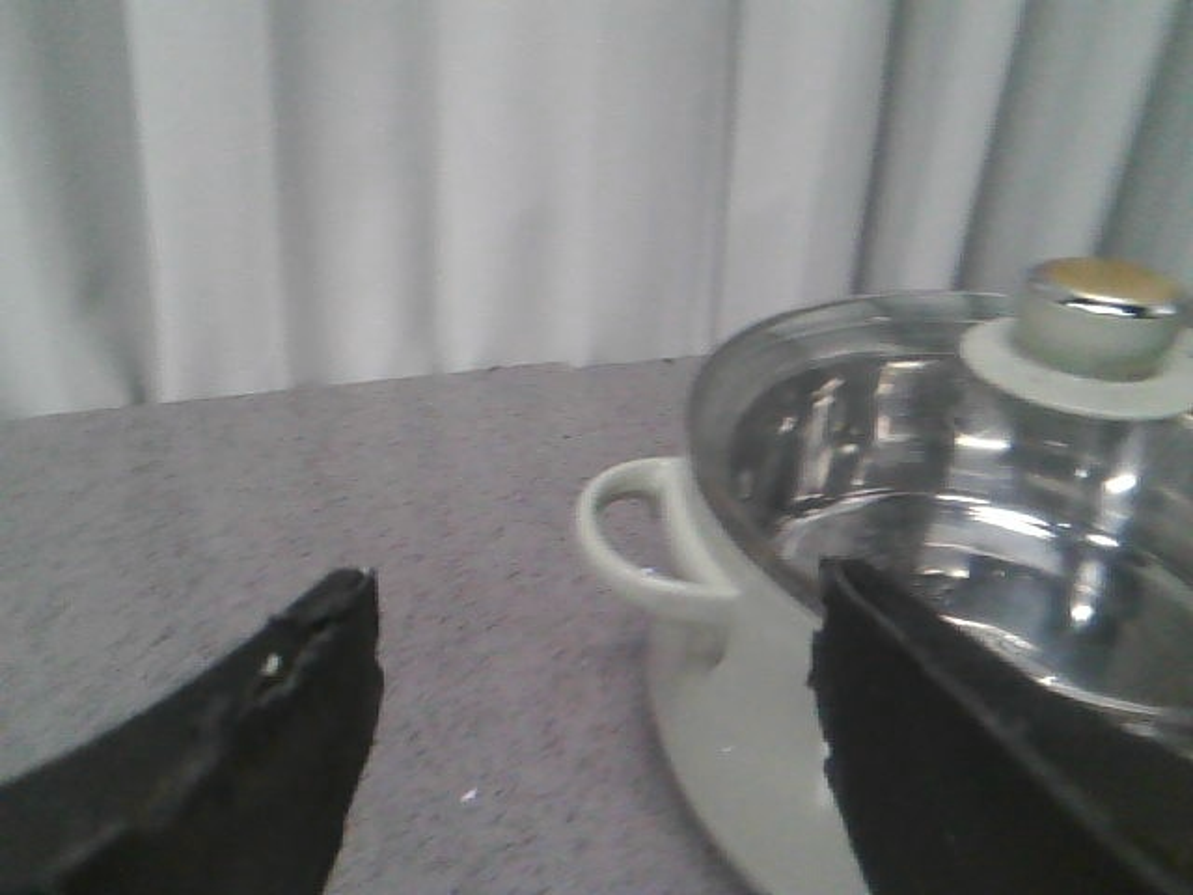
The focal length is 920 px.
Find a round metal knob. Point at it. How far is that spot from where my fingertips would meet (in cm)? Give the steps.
Where the fingertips would meet: pixel (594, 671), depth ≈ 11.6 cm
Round metal knob: pixel (1100, 317), depth ≈ 27.1 cm
Forward = object depth - fingertip depth = 27.1 - 11.6 = 15.5 cm
Right of the fingertips ≈ 14.7 cm
Down from the fingertips ≈ -6.0 cm
Straight-line distance = √(forward² + right² + down²) = √(15.5² + 14.7² + (-6.0)²) = 22.2 cm
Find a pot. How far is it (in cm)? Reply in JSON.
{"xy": [988, 493], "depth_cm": 41.4}
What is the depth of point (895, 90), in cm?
66.0
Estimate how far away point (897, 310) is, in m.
0.412
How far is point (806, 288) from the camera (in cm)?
66.9
